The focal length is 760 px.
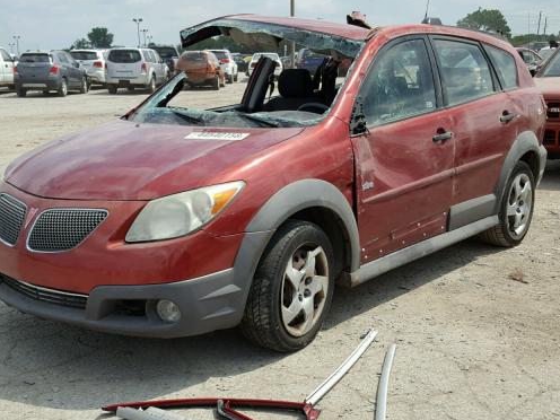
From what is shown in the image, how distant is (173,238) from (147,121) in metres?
1.54

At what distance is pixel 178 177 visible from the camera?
11.8 feet

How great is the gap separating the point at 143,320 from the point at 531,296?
268 centimetres

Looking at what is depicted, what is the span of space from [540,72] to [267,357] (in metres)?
7.92

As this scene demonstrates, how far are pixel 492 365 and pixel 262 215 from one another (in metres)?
1.42

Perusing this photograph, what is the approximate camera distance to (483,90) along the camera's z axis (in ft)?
18.2

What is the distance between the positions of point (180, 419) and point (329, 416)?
66 cm

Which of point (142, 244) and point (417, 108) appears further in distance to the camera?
point (417, 108)

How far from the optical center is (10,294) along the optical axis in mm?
3799

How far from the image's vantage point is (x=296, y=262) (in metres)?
3.91

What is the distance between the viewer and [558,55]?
1059 centimetres

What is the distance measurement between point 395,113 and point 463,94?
0.90 meters

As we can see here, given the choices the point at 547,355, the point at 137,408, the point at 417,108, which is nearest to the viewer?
the point at 137,408

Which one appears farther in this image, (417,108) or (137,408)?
(417,108)

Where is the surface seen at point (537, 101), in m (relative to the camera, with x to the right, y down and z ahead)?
(2.07, -0.88, 6.21)

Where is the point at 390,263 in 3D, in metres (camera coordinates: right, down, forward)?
(0.66, 0.32, 4.56)

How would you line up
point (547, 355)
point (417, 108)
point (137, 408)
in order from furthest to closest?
point (417, 108), point (547, 355), point (137, 408)

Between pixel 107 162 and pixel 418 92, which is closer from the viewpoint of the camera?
pixel 107 162

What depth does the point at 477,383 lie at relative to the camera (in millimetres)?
3673

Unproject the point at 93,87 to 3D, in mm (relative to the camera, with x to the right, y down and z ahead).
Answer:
(-8173, -5358, 32999)

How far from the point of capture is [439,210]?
498 cm

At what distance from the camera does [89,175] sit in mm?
3764

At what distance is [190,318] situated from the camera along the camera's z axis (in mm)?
3465
